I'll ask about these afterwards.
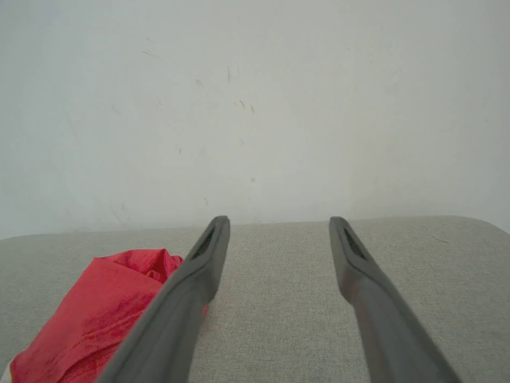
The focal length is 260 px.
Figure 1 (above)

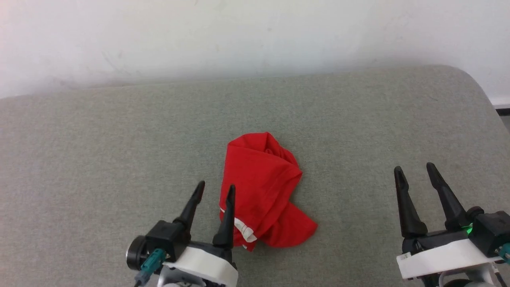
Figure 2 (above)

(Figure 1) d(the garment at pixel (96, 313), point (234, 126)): 39.8 cm
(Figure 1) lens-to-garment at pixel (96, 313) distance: 23.9 cm
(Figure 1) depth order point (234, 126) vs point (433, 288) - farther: point (234, 126)
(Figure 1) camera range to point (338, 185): 55.3 cm
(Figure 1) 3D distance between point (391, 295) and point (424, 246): 35.3 cm
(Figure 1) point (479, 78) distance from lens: 41.0 cm
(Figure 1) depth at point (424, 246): 35.1 cm
